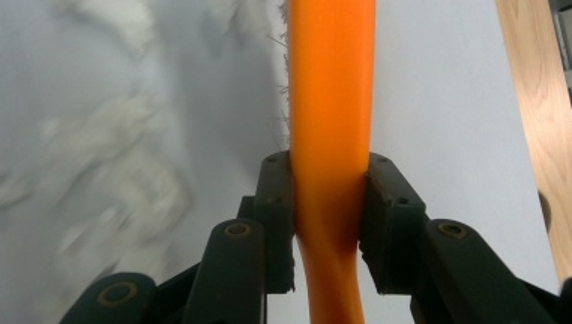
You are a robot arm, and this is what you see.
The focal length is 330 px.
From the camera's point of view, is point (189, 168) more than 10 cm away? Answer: Yep
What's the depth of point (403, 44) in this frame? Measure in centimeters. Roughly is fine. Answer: 21 cm
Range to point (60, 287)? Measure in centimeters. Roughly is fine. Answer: 14 cm
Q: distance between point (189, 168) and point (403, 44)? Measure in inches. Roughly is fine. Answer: 6 in
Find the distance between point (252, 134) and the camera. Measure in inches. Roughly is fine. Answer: 7 in
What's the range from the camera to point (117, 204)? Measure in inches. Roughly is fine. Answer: 6 in
